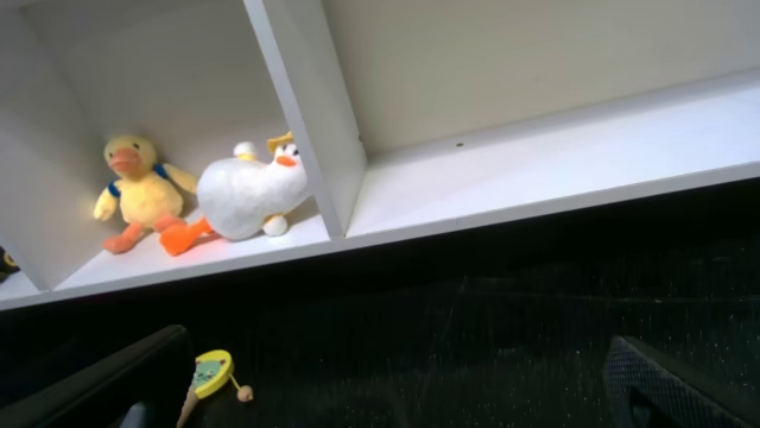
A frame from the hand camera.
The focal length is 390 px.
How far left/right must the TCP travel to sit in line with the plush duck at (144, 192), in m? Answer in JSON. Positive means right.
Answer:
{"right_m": -0.268}
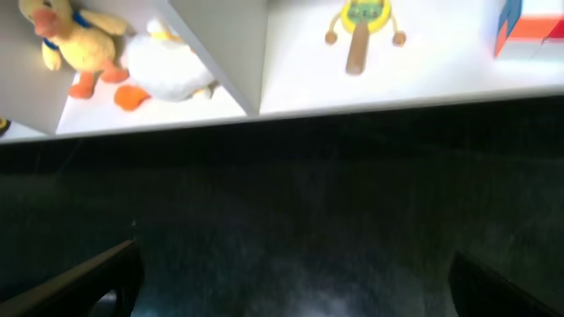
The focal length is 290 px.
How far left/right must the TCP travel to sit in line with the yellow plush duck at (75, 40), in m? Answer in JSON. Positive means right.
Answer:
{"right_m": -0.269}
